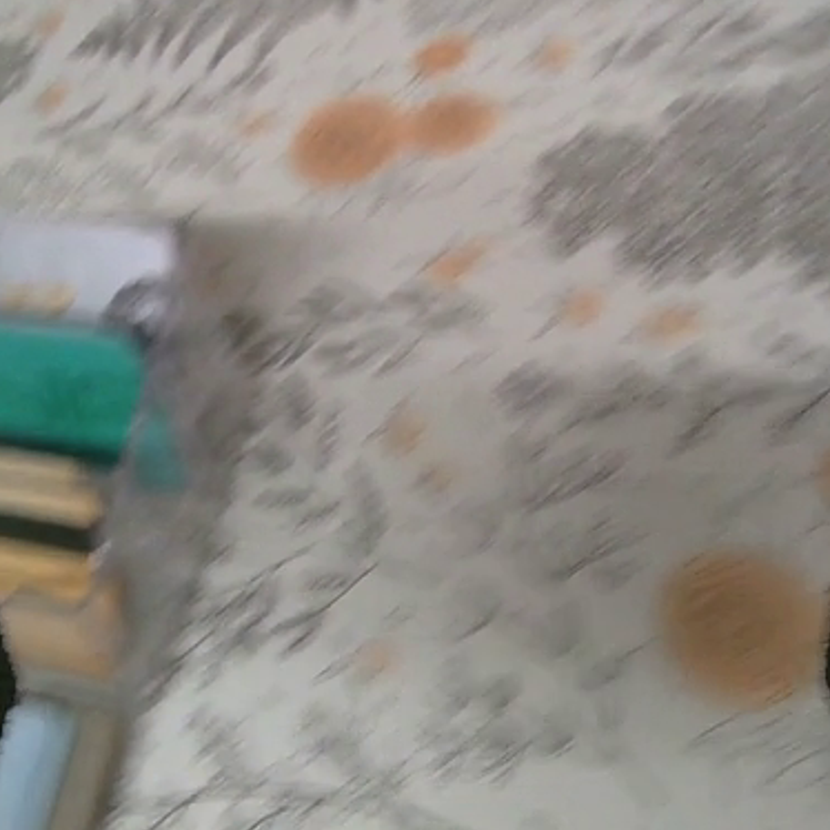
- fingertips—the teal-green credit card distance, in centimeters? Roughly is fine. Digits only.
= 19
